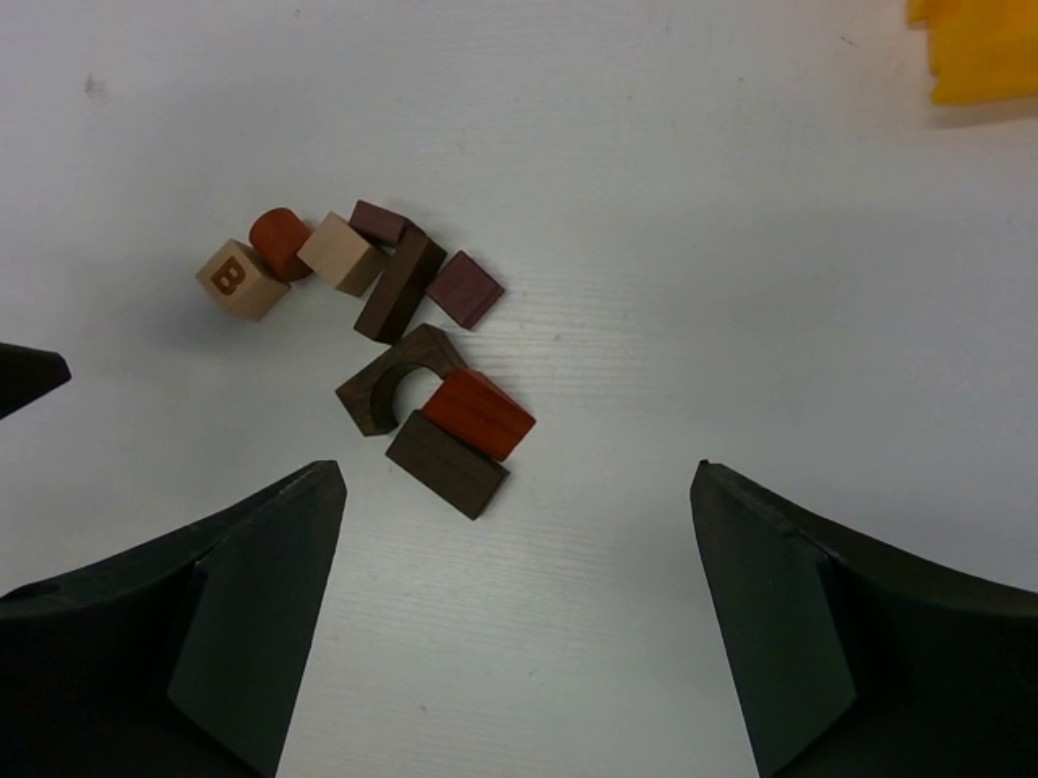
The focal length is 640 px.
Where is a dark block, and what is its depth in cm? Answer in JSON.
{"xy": [448, 464], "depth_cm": 32.8}
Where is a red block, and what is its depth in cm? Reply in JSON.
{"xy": [477, 414], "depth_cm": 31.9}
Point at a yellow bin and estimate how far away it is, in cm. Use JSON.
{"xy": [982, 49], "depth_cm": 26.3}
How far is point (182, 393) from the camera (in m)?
0.374
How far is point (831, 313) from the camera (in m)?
0.309
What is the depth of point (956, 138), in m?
0.300
